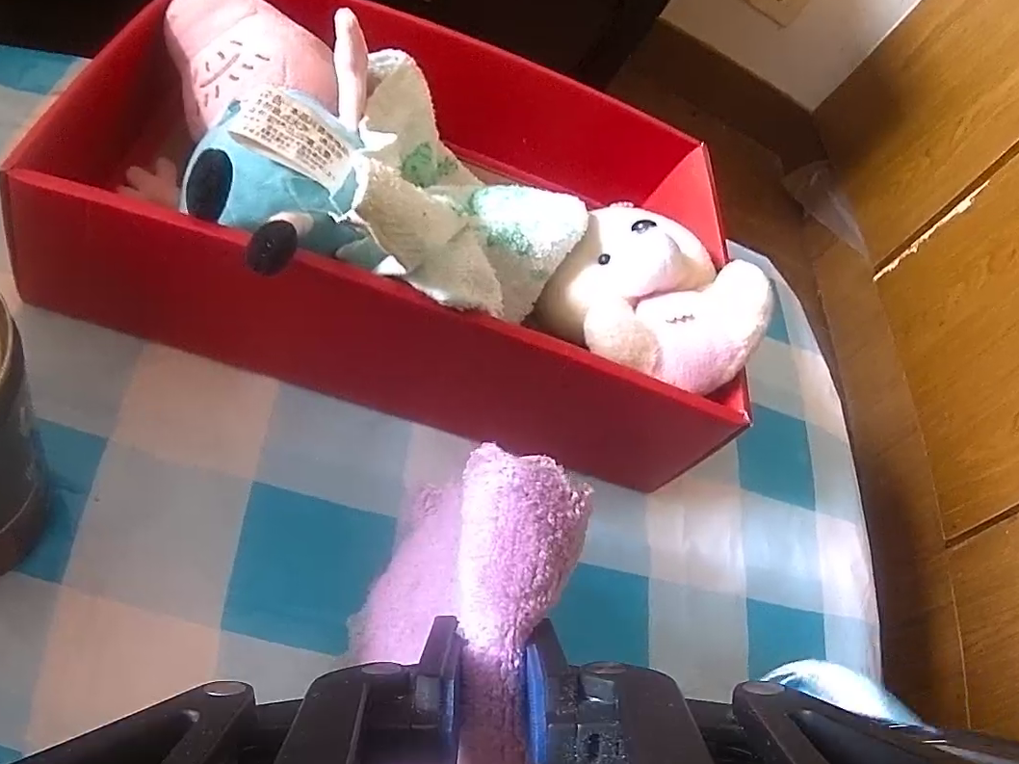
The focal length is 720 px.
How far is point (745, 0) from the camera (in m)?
0.93
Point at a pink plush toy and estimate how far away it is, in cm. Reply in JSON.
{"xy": [636, 296], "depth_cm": 26.3}
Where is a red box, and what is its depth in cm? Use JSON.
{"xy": [101, 256], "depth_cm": 20.7}
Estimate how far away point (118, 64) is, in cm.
22.3
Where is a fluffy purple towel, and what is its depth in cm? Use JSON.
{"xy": [491, 543], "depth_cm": 14.5}
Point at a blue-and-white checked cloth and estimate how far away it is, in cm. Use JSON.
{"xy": [219, 535], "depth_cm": 23.2}
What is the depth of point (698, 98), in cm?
109.6
